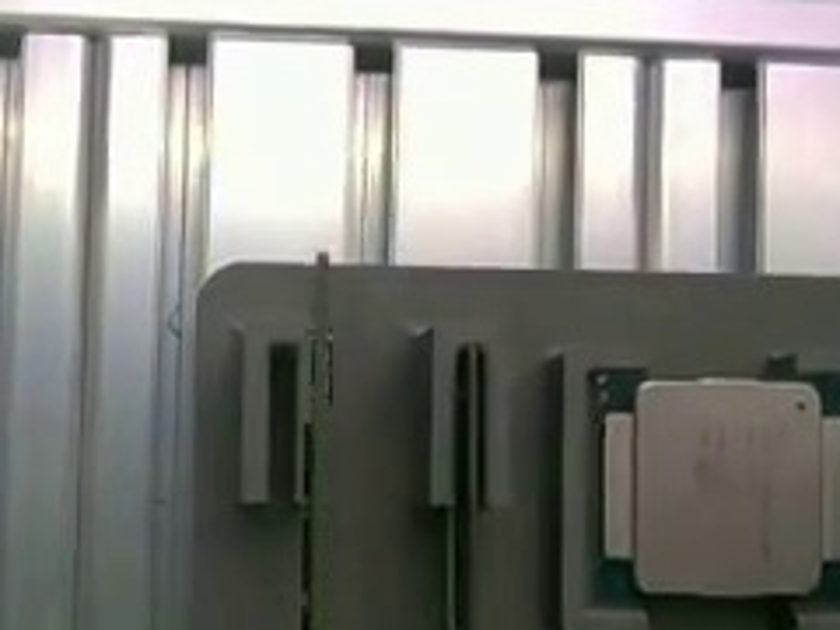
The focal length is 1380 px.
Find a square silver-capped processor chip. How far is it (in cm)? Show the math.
Location: (726, 463)
Edge pixels: (728, 383), (728, 596)
Size in pixels = 596 - 383 = 213 px
Actual size ≈ 4.2 cm
Distance from the camera = focal length × actual size / size in pixels = 1380 × 4.2 / 213 = 27.2 cm
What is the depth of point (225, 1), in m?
0.29
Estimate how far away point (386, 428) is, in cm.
28.5
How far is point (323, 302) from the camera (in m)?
0.28
